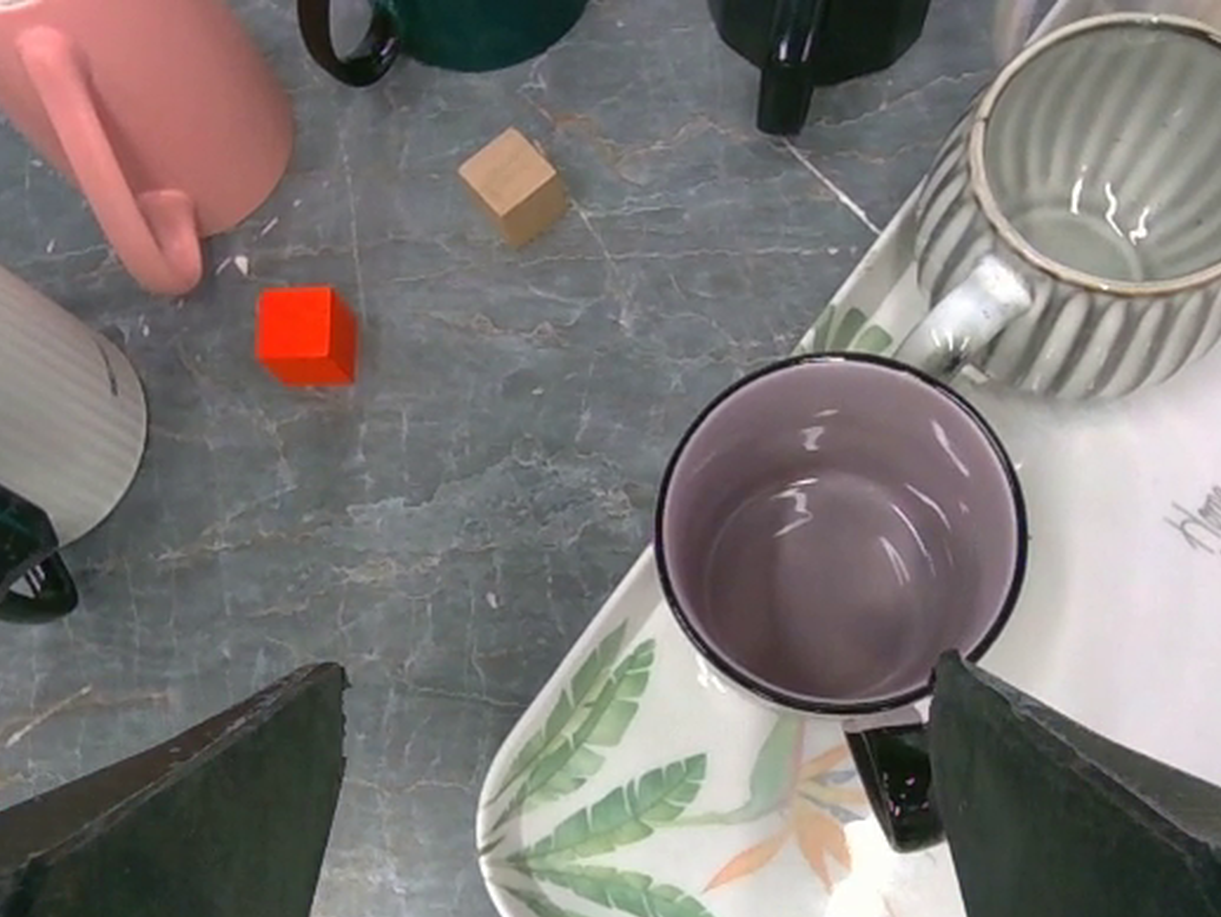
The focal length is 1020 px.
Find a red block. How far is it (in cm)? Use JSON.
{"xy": [307, 331], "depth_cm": 33.6}
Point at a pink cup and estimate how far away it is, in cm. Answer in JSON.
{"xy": [133, 83], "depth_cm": 30.5}
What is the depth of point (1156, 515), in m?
0.325
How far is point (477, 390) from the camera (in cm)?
35.5
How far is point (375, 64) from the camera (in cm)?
36.5
